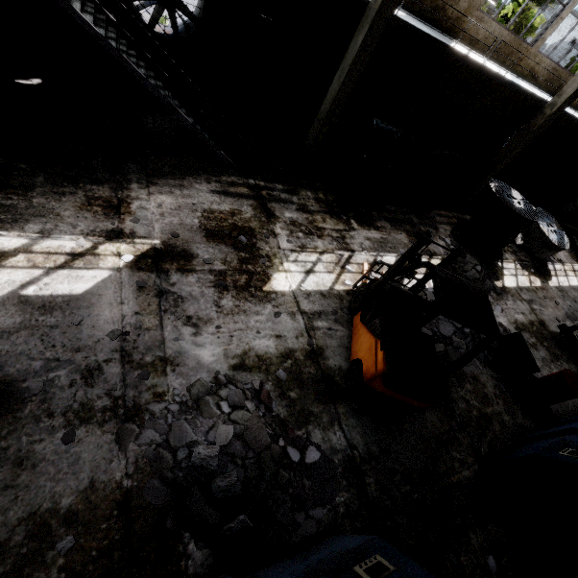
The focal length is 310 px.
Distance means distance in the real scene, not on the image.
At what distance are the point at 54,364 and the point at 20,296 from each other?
122 cm

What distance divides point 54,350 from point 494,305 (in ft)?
36.4

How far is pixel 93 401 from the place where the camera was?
13.2 feet

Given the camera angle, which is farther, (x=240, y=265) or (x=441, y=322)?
(x=441, y=322)

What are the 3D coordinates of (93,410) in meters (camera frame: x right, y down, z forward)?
(-2.57, 1.60, 3.96)

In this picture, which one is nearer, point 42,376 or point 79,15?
point 42,376

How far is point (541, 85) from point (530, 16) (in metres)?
22.3

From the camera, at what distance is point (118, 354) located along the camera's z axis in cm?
448

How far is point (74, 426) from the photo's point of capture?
149 inches

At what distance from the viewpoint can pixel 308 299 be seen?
6.68m

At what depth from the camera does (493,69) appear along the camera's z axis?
412 inches

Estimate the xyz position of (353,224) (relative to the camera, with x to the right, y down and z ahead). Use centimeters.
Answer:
(191, -192, 918)

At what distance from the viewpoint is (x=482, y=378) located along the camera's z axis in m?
7.44

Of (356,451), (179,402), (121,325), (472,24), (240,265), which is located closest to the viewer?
(179,402)

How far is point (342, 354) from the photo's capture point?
616 cm

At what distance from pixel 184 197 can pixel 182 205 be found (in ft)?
1.01

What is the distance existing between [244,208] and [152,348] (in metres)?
4.20

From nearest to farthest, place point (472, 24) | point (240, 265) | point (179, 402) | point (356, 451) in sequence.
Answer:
1. point (179, 402)
2. point (356, 451)
3. point (240, 265)
4. point (472, 24)

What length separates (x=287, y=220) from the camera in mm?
8013

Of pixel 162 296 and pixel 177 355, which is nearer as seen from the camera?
pixel 177 355

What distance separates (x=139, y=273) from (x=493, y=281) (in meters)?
10.9

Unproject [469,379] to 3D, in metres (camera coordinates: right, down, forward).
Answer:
(4.18, 2.12, 7.23)

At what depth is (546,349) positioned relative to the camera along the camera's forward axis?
9.41 m
